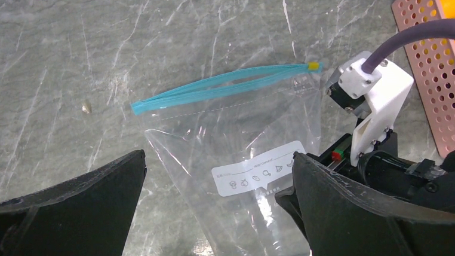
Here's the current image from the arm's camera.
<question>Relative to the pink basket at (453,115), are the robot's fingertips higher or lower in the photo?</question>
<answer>In the photo, the robot's fingertips appear lower than the pink basket at (453,115).</answer>
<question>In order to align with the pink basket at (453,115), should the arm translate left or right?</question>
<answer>That's right.</answer>
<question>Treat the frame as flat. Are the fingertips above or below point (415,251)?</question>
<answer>In the frame, the fingertips are above point (415,251).</answer>
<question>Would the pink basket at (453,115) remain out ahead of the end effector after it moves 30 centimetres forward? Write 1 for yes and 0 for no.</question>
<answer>0</answer>
